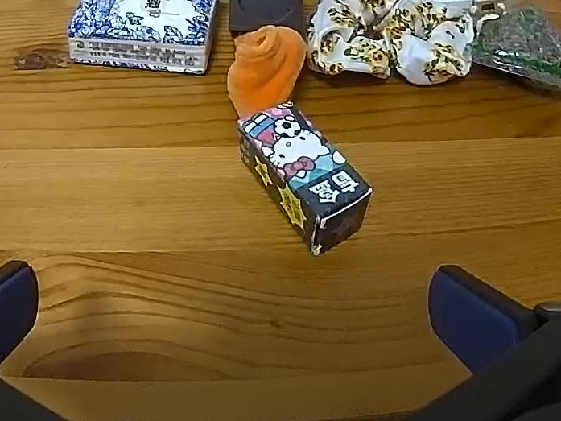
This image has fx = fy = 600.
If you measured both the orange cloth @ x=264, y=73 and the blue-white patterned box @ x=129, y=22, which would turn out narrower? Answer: The orange cloth.
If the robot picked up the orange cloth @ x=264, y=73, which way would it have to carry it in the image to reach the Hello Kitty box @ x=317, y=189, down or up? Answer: Down.
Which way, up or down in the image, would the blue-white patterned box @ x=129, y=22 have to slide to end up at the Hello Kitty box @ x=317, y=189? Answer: Down.
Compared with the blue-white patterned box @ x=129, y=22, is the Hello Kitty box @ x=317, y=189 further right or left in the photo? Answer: Right.
